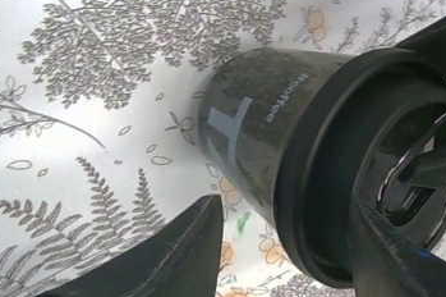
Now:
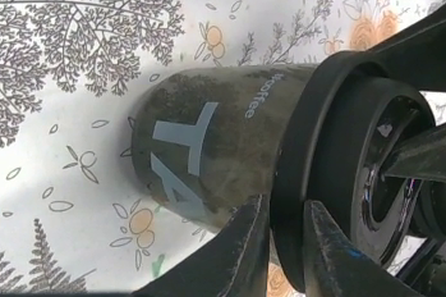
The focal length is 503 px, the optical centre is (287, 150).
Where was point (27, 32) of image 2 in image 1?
[143, 16]
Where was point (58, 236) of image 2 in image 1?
[157, 184]
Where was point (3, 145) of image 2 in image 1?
[118, 107]
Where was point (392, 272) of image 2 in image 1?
out of view
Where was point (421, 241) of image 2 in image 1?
out of view
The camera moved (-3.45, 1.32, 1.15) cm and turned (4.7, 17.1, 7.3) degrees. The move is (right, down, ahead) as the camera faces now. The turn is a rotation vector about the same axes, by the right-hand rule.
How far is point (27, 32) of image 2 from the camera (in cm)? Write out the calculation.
In image 1: (143, 16)
Lens distortion: small
Corrected for the turn = (143, 16) rotated by (-4.7, -17.1, -7.3) degrees = (-52, 75)
Shift in x = -52 - 27 = -79 px
Pixels from centre = -52 - 287 = -339 px
Depth = (focal length * move right - pixels from centre * move ahead) / shift = (503 * (-3.45) - (-339) * 1.15) / (-79) = (-1735.35 - (-389.85)) / (-79) = -1345.5 / (-79) = 17.0 cm
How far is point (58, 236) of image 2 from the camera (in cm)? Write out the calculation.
In image 1: (157, 184)
Lens distortion: small
Corrected for the turn = (157, 184) rotated by (-4.7, -17.1, -7.3) degrees = (-15, 263)
Shift in x = -15 - 58 = -73 px
Pixels from centre = -15 - 287 = -302 px
Depth = (focal length * move right - pixels from centre * move ahead) / shift = (503 * (-3.45) - (-302) * 1.15) / (-73) = (-1735.35 - (-347.3)) / (-73) = -1388.05 / (-73) = 19.0 cm
